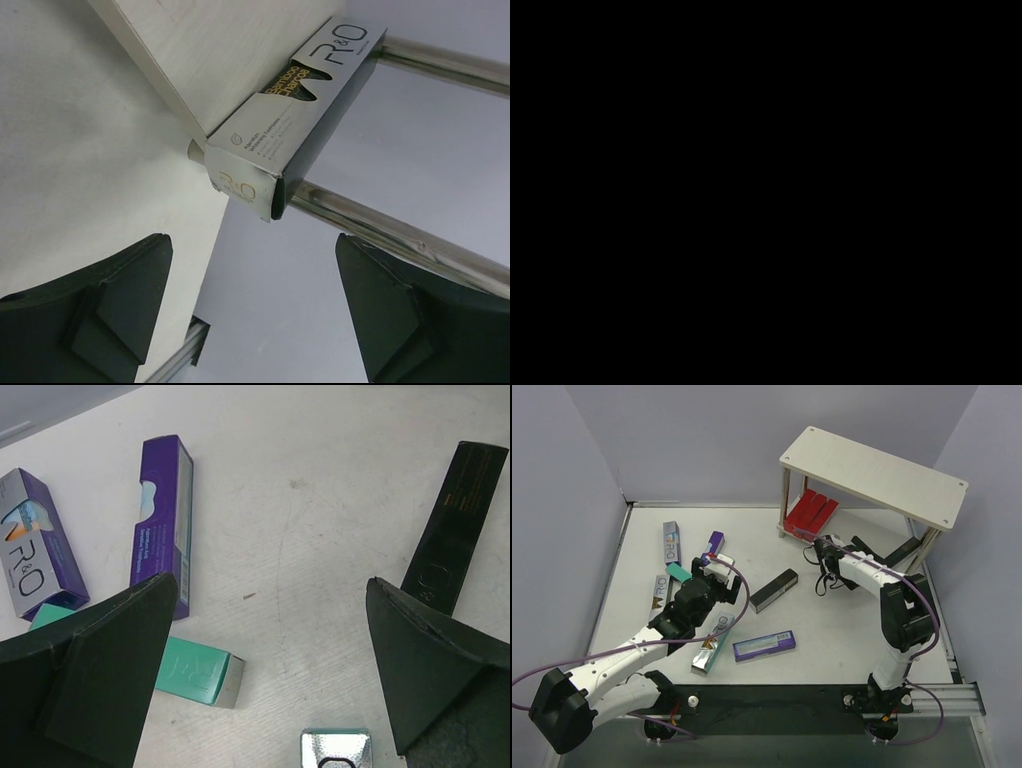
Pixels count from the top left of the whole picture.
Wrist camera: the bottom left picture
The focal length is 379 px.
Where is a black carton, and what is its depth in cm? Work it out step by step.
Position in the image: (457, 528)
Endpoints: (430, 515), (479, 532)
Span in the image = sqrt((479 - 430)**2 + (532 - 515)**2) = 52 px
Real span ~ 3.8 cm
Distance from the camera = focal length * real span / span in the image = 379 * 3.8 / 52 = 27.7 cm
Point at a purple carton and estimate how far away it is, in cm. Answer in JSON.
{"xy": [164, 523], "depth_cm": 34.9}
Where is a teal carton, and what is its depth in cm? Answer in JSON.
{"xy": [193, 673], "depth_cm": 28.1}
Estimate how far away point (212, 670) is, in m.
0.280
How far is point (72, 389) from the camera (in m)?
0.540
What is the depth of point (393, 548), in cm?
34.9
